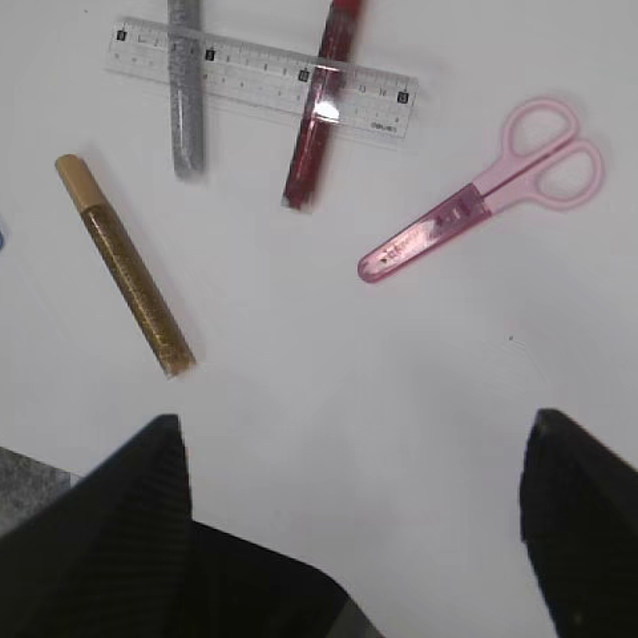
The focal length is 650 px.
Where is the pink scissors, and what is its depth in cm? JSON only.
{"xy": [509, 182], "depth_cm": 30.5}
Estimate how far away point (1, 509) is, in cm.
130.8
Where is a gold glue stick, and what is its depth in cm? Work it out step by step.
Pixel: (120, 255)
Edge pixels: (66, 156), (183, 371)
Apparent size = √((183 − 66)² + (371 − 156)²) = 245 px
Physical size ≈ 13.1 cm
Depth = focal length × physical size / apparent size = 650 × 13.1 / 245 = 34.8 cm
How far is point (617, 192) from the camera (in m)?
0.30
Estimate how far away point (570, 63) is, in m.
0.30
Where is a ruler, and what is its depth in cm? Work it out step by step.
Pixel: (253, 73)
Edge pixels: (109, 45), (411, 110)
Apparent size = √((411 − 109)² + (110 − 45)²) = 309 px
Physical size ≈ 16.1 cm
Depth = focal length × physical size / apparent size = 650 × 16.1 / 309 = 33.9 cm
